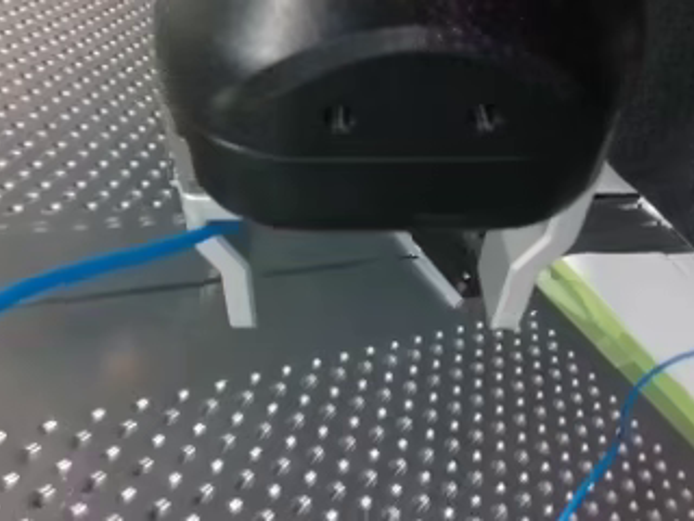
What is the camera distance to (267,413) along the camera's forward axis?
32.2 centimetres

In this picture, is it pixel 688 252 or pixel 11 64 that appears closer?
pixel 11 64

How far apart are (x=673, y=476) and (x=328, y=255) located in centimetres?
25.6

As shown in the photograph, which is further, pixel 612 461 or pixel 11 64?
pixel 11 64

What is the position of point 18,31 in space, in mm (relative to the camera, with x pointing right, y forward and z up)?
(-248, 496, 172)

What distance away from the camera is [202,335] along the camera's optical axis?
1.125 ft

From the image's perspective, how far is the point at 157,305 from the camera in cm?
34.6

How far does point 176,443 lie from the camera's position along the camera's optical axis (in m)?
0.289

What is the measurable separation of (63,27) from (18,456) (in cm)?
39.1

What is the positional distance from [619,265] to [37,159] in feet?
1.579

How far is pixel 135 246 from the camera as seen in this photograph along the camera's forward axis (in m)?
0.370

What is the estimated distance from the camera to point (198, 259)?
388mm

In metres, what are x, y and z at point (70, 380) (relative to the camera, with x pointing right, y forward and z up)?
(-0.124, 0.291, -0.054)

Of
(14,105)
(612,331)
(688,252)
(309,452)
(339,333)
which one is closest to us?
(309,452)

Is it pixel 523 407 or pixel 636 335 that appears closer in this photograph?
pixel 523 407

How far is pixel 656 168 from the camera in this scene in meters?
0.782

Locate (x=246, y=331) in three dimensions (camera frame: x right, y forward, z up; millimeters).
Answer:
(-55, 358, -39)

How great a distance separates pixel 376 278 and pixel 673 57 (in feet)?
1.777

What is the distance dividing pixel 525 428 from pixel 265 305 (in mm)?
170

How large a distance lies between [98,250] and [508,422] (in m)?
0.254

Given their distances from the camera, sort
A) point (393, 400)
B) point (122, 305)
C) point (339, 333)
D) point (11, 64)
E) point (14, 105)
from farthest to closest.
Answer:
point (11, 64) → point (14, 105) → point (339, 333) → point (393, 400) → point (122, 305)

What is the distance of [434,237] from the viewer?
19.84 inches

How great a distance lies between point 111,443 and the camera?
27.6 centimetres
